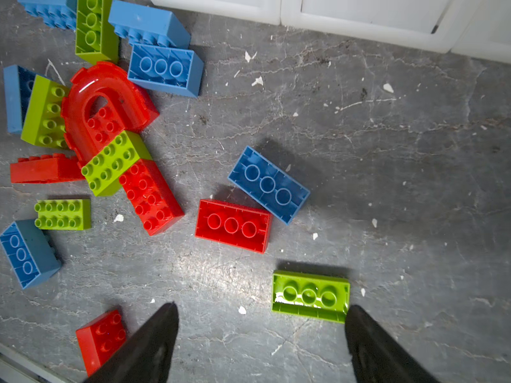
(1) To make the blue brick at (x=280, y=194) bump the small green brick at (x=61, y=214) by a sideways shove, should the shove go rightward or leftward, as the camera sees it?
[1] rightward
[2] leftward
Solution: [2] leftward
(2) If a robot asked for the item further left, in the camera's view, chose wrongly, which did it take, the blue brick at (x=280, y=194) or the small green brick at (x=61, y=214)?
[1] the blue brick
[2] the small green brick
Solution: [1] the blue brick
